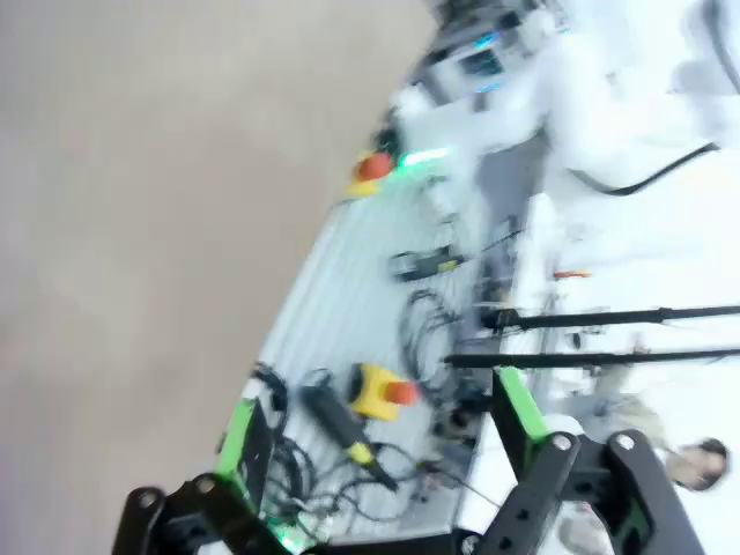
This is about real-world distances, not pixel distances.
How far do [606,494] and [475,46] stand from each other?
269.2 cm

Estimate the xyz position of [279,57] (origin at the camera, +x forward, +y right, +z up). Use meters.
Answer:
(0.444, -0.109, 0.271)

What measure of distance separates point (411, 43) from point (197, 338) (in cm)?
60.1

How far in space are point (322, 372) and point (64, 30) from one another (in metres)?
0.563

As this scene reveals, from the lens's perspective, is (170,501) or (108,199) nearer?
(170,501)

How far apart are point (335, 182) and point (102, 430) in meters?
0.379

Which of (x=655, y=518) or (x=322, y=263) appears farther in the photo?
(x=322, y=263)

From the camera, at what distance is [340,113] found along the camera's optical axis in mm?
519

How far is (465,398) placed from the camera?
34.25 inches

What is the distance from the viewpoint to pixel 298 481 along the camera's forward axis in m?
0.533

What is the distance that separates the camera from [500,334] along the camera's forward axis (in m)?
0.953

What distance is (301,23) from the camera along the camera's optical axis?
1.535 feet

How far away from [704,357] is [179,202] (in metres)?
0.618

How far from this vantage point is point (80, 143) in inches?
11.08

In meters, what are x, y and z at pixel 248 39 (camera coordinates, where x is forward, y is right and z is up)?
(0.409, -0.139, 0.278)

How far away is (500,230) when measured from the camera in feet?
9.540

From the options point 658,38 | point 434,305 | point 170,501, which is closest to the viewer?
point 170,501

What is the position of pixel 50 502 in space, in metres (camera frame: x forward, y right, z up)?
(0.234, -0.260, -0.177)

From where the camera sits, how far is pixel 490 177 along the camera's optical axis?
2.863 m

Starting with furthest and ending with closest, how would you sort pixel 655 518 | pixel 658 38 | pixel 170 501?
1. pixel 658 38
2. pixel 170 501
3. pixel 655 518

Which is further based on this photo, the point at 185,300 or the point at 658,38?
the point at 658,38

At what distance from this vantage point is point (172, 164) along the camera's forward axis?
350 millimetres

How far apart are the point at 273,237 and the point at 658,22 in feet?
8.613
